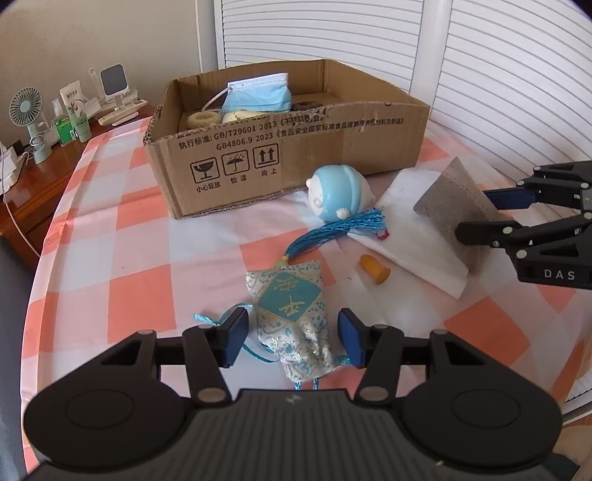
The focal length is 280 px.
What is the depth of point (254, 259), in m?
0.199
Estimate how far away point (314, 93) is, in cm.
40.8
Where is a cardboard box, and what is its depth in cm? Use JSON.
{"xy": [296, 155], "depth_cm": 21.5}
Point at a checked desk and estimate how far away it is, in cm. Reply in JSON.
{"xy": [130, 237], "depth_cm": 21.4}
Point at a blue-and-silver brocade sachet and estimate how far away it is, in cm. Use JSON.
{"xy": [292, 315], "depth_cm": 14.1}
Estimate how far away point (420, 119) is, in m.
0.222
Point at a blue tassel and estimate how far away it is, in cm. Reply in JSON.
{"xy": [355, 222], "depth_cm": 20.3}
